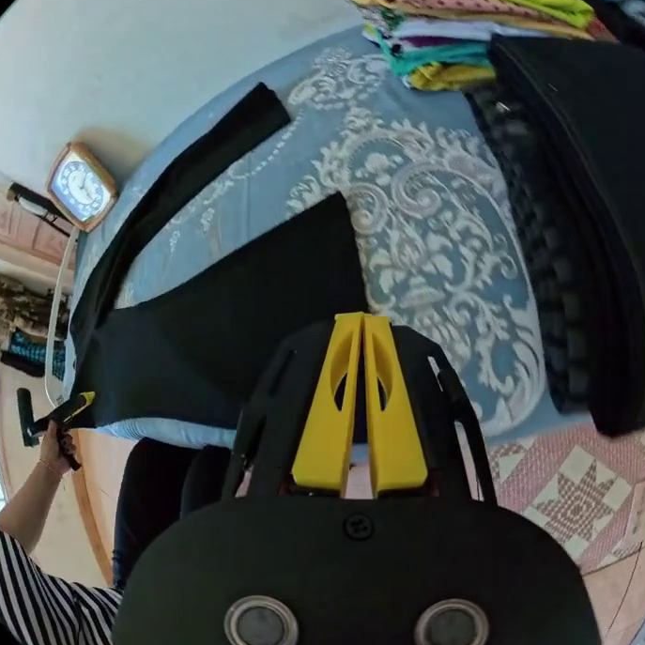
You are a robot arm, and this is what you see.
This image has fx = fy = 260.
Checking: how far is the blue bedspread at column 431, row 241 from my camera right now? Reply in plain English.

It's 24.0 cm away.

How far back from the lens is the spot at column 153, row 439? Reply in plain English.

It's roughly 41.2 cm from the lens.

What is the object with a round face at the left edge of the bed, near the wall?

A clock

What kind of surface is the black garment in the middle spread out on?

It is spread out on a bed with a blue and white patterned cover.

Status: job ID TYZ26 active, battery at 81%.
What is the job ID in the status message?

The job ID is TYZ26.

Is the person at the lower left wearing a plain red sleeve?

No, it's black and white striped.

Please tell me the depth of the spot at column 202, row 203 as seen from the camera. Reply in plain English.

Looks like 46.0 cm.

